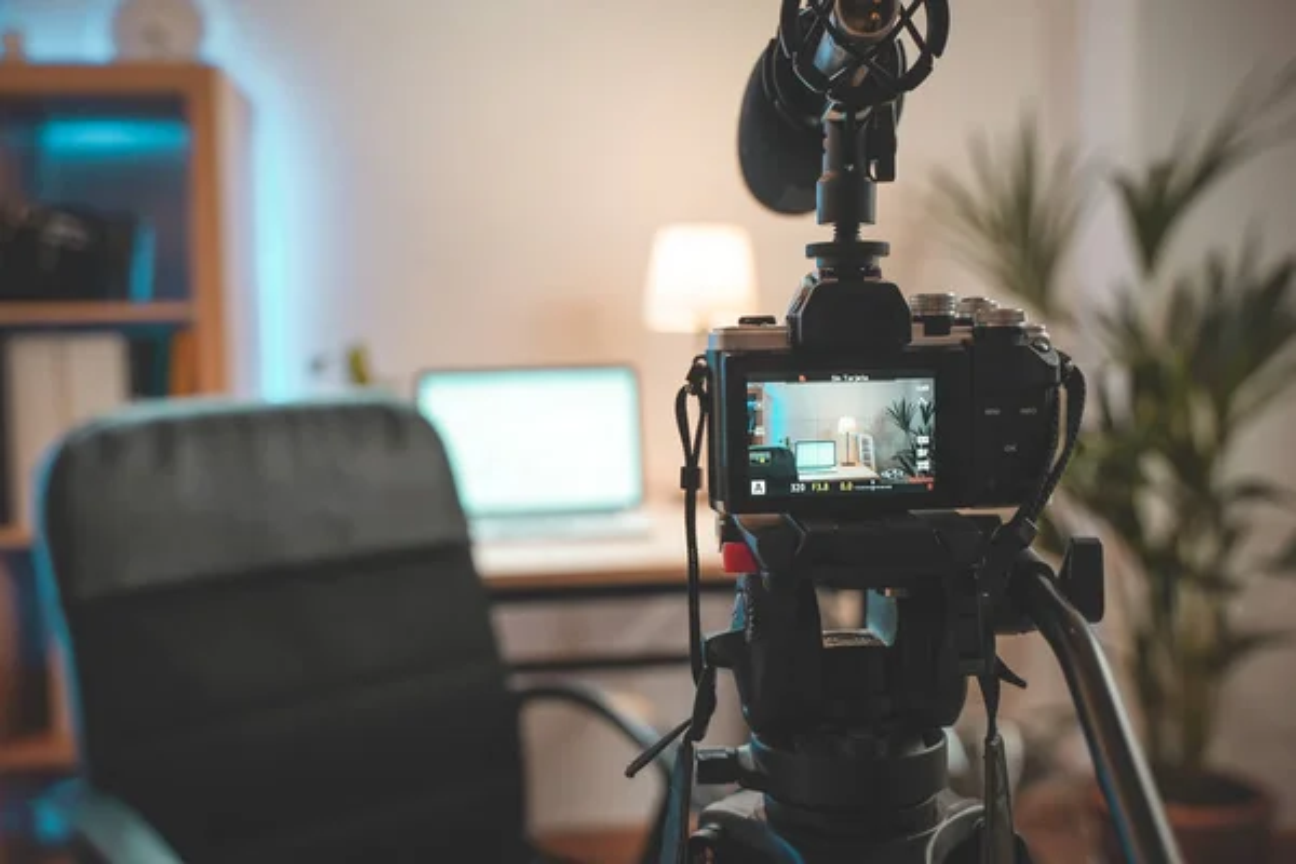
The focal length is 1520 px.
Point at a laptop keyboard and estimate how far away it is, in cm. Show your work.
Position in the image: (564, 528)
Opposite edges: (474, 530), (653, 523)
Size in the image = sqrt((653 - 474)^2 + (530 - 523)^2) = 179 px
Actual size: about 25.2 cm
Distance = focal length * actual size / size in the image = 1520 * 25.2 / 179 = 214.0 cm
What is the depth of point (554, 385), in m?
2.254
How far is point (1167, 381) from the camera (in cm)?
200.9
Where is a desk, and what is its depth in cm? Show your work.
Position in the image: (603, 577)
Opposite edges: (487, 588), (731, 575)
Size in the image = sqrt((731 - 487)^2 + (588 - 575)^2) = 244 px
Actual size: about 31.5 cm
Distance = focal length * actual size / size in the image = 1520 * 31.5 / 244 = 196.2 cm
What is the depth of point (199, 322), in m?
2.160
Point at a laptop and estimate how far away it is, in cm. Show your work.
Position in the image: (543, 450)
Opposite edges: (415, 396), (642, 489)
Size in the image = sqrt((642 - 415)^2 + (489 - 396)^2) = 245 px
Actual size: about 35.9 cm
Distance = focal length * actual size / size in the image = 1520 * 35.9 / 245 = 222.7 cm
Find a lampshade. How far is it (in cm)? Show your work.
Position in the image: (698, 277)
Opposite edges: (646, 322), (748, 236)
Size in the image = sqrt((748 - 646)^2 + (322 - 236)^2) = 133 px
Actual size: about 18.9 cm
Distance = focal length * actual size / size in the image = 1520 * 18.9 / 133 = 216.0 cm
